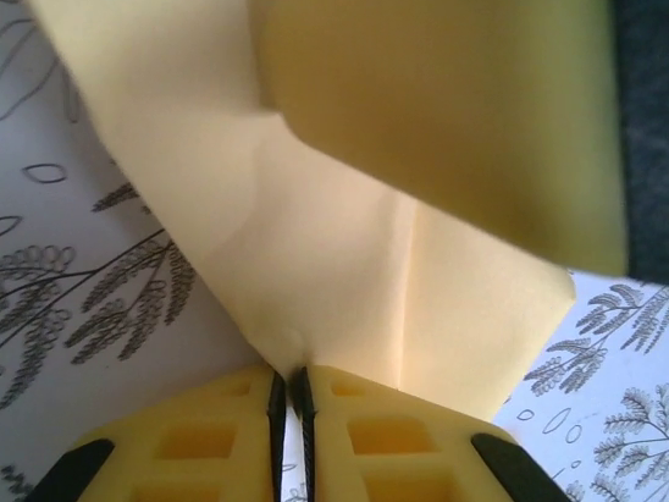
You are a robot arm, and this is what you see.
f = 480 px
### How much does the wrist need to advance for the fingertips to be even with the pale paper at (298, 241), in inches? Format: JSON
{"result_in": 0.3}

